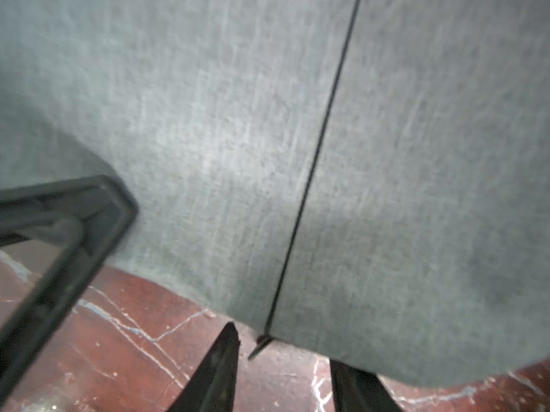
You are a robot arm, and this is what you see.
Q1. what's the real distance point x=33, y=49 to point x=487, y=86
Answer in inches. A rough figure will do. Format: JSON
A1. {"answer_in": 5}

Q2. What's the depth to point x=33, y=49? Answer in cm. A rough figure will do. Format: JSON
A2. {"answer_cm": 7}

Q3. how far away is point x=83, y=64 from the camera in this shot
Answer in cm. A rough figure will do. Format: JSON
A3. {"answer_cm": 7}

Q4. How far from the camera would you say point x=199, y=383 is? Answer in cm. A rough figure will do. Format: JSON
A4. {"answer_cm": 7}

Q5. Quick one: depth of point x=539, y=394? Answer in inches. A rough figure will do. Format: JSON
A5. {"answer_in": 3}

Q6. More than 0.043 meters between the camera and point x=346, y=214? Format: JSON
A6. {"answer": true}

